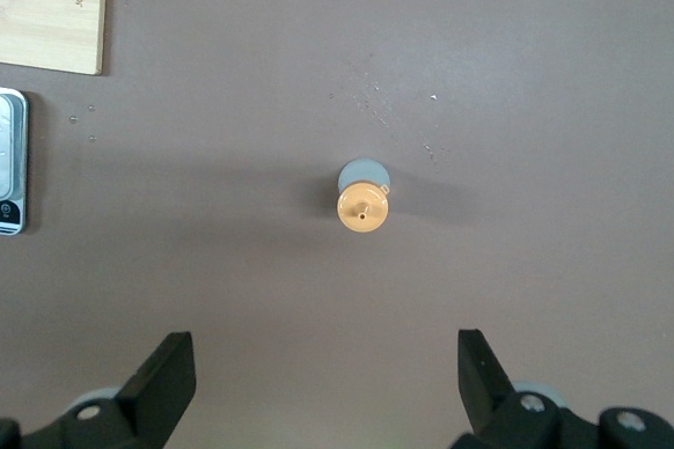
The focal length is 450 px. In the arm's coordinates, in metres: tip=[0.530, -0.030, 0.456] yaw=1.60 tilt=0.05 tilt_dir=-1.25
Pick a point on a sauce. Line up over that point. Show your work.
Sauce: at (366, 199)
Spot straight below the gripper: (358, 192)
Error right in the image ≈ 0.008 m
Error up in the image ≈ -0.007 m
Image right, in the arm's axes = (cos(yaw), sin(yaw)) = (cos(1.60), sin(1.60)) = (-0.029, 1.000)
Image up, in the arm's axes = (-sin(yaw), cos(yaw)) = (-1.000, -0.029)
Move = error right · image right + error up · image up = 0.008 · (-0.029, 1.000) + (-0.007) · (-1.000, -0.029) = (0.007, 0.008) m
Goal = tip + move = (0.530, -0.030) + (0.007, 0.008) = (0.537, -0.022) m
Length of the move = √(0.007² + 0.008²) = 0.011 m
Lined up before the move (within 0.02 m)? 0.011 < 0.02, so yes
